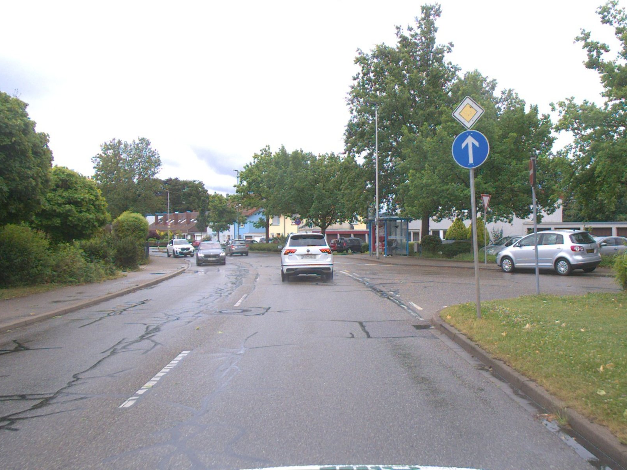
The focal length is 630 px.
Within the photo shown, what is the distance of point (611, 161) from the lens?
2799 centimetres

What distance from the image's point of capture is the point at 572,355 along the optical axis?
21.5 ft

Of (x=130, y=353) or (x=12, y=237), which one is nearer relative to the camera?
(x=130, y=353)

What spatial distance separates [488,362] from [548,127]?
93.5ft

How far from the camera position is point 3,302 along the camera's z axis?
15598 millimetres

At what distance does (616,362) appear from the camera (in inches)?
237

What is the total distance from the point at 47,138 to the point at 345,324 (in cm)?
1101

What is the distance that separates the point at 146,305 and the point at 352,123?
101 feet

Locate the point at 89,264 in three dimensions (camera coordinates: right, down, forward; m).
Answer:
(-7.91, 1.01, 22.68)

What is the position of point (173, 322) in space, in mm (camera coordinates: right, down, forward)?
(-2600, 1543, 11846)

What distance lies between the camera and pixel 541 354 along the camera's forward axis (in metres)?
6.80

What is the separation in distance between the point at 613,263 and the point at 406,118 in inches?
997

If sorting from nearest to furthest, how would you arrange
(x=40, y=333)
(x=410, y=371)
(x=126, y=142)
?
(x=410, y=371), (x=40, y=333), (x=126, y=142)

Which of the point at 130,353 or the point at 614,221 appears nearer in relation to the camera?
the point at 130,353

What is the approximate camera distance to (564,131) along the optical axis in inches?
1055

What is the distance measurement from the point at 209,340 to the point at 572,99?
882 inches

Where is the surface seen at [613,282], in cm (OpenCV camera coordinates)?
(697, 105, 1446)

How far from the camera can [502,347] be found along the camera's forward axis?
744 centimetres

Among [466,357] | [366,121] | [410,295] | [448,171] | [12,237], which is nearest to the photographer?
[466,357]

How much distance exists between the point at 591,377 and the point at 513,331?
267 cm

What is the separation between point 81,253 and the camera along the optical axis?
867 inches

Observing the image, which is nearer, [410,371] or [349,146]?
[410,371]

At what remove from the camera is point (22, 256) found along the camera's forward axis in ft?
62.2
